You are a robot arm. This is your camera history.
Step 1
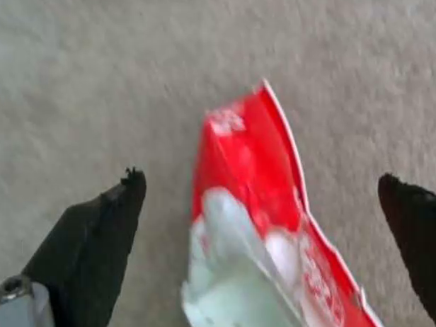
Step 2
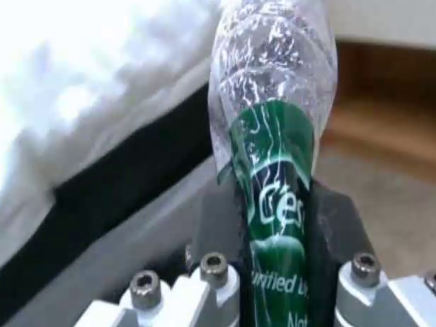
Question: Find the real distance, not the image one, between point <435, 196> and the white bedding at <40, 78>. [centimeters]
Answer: About 88 cm, straight-line.

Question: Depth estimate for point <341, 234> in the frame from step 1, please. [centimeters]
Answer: 20 cm from the camera.

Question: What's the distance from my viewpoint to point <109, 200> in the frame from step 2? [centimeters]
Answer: Approximately 69 cm.

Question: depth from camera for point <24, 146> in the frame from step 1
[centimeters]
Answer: About 19 cm.

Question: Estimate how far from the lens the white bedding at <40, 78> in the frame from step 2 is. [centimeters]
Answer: Around 53 cm.

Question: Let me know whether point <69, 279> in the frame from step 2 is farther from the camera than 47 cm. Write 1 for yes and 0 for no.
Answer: 1

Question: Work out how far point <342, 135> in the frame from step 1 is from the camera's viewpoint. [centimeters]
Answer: It's roughly 22 cm from the lens.

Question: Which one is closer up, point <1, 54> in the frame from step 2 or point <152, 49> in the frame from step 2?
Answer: Point <1, 54> in the frame from step 2.

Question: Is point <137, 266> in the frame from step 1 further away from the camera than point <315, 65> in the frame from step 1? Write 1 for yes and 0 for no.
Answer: 0

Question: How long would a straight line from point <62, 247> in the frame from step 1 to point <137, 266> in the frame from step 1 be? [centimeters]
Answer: Somewhere around 9 cm.

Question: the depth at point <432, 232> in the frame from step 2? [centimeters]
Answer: It's roughly 75 cm from the lens.

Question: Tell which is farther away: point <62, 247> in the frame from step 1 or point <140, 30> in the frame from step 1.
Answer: Point <140, 30> in the frame from step 1 is deeper.

